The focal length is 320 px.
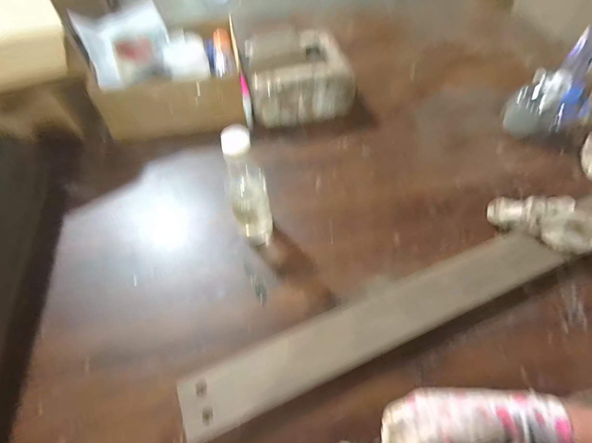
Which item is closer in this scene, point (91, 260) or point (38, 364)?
point (38, 364)

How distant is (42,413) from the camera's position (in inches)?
17.09

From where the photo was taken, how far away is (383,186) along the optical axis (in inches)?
25.19

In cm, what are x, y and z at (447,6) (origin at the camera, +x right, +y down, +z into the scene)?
(50.8, -72.5, 107.7)

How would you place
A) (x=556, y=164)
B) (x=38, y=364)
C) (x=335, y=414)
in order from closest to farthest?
(x=335, y=414), (x=38, y=364), (x=556, y=164)

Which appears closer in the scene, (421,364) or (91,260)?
(421,364)

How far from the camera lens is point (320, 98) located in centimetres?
70.5

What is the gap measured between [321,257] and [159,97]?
1.587 feet

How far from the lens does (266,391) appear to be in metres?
0.430

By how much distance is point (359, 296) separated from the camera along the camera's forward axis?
510 millimetres

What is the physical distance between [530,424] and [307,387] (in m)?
0.248

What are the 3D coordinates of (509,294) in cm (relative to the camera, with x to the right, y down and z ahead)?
(33.5, 11.5, 50.3)

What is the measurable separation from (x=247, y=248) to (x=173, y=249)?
0.434 feet

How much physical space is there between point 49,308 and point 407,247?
0.595 m

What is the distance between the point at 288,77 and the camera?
2.210ft

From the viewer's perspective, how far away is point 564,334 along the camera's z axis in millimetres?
476

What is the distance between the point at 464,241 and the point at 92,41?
2.843ft

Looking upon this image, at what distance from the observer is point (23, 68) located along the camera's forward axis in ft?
1.779

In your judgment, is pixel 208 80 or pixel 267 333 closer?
pixel 267 333

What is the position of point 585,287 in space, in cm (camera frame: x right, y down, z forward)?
(46.8, 10.7, 51.8)

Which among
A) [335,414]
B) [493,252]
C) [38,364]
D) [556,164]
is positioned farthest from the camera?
[556,164]

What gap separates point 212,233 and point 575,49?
904 millimetres

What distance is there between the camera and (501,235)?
22.16 inches
